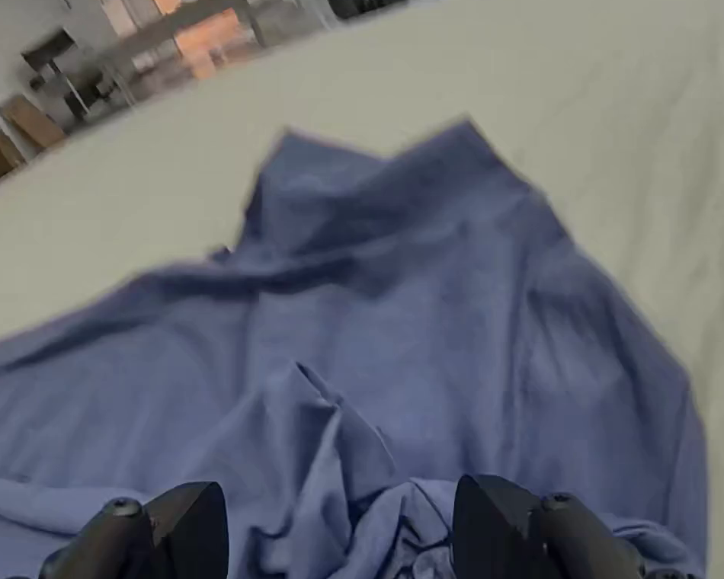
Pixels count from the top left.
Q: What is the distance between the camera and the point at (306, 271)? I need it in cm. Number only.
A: 24.1
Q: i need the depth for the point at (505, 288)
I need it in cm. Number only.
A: 19.9
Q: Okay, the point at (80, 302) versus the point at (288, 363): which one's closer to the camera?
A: point at (288, 363)
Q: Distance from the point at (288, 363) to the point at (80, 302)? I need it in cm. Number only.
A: 25.9
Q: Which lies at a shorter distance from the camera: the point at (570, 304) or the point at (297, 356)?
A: point at (570, 304)
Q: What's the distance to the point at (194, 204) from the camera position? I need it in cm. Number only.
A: 39.3
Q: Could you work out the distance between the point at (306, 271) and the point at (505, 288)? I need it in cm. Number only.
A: 10.8
